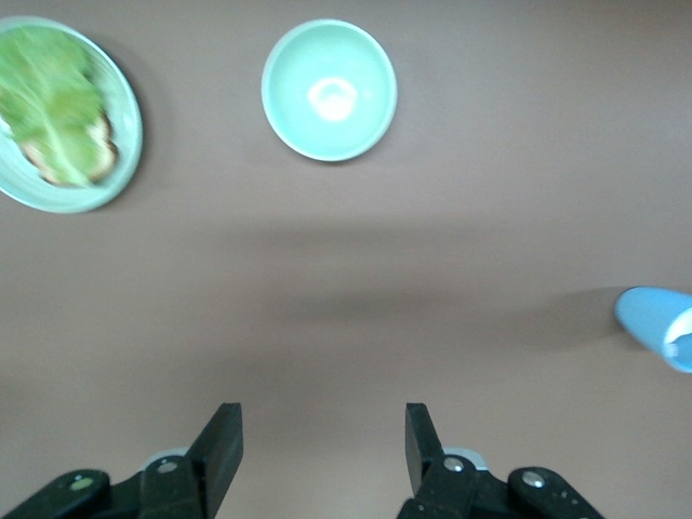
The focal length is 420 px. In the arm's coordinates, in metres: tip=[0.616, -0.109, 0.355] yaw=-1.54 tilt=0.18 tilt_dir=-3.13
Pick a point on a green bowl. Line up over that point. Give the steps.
Green bowl: at (328, 78)
Spot straight below the gripper: (341, 236)
Offset right in the picture ≈ -0.011 m
Offset up in the picture ≈ 0.179 m
Picture right, in the arm's axes = (cos(yaw), sin(yaw)) = (cos(-1.54), sin(-1.54)) = (0.031, -1.000)
Picture up, in the arm's axes = (-sin(yaw), cos(yaw)) = (1.000, 0.031)
Move = offset right * picture right + offset up * picture up = -0.011 * (0.031, -1.000) + 0.179 * (1.000, 0.031) = (0.179, 0.017) m
New position = tip + move = (0.616, -0.109) + (0.179, 0.017) = (0.795, -0.092) m
Distance to move = sqrt(0.179^2 + 0.017^2) = 0.180 m
Lined up before the move (within 0.02 m)? 0.180 >= 0.02, so no
